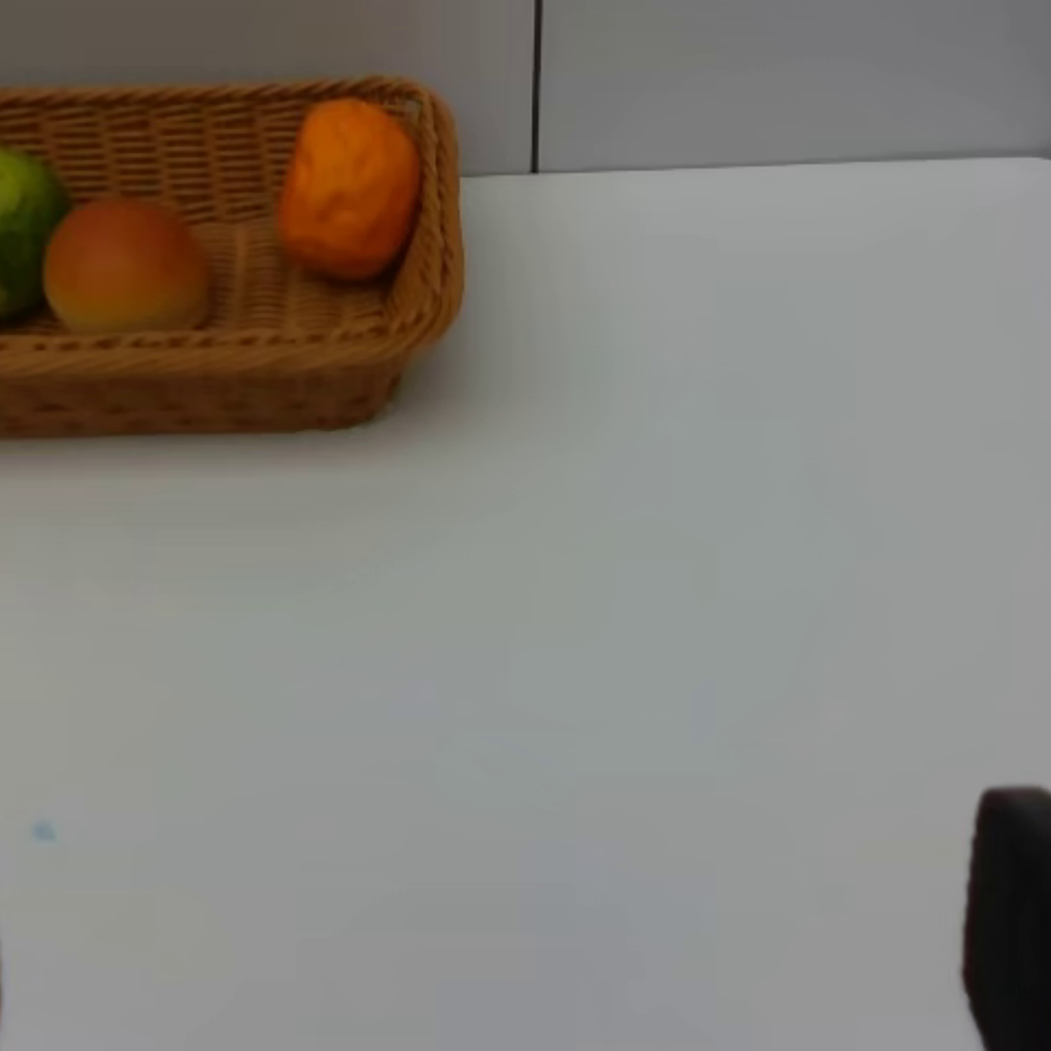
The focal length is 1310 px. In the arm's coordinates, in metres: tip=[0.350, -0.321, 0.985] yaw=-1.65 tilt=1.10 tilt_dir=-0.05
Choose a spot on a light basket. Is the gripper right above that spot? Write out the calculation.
Light basket: at (86, 382)
Going straight down, the gripper lands: below the picture
Offset right in the picture ≈ -0.147 m
Offset up in the picture ≈ 0.319 m
Picture right, in the arm's axes = (cos(yaw), sin(yaw)) = (cos(-1.65), sin(-1.65)) = (-0.079, -0.997)
Picture up, in the arm's axes = (-sin(yaw), cos(yaw)) = (0.997, -0.079)
Move = offset right * picture right + offset up * picture up = -0.147 * (-0.079, -0.997) + 0.319 * (0.997, -0.079) = (0.330, 0.121) m
Goal = tip + move = (0.350, -0.321) + (0.330, 0.121) = (0.680, -0.200) m
Distance to move = sqrt(0.330^2 + 0.121^2) = 0.351 m
Lined up (within 0.02 m)? 0.351 >= 0.02, so no
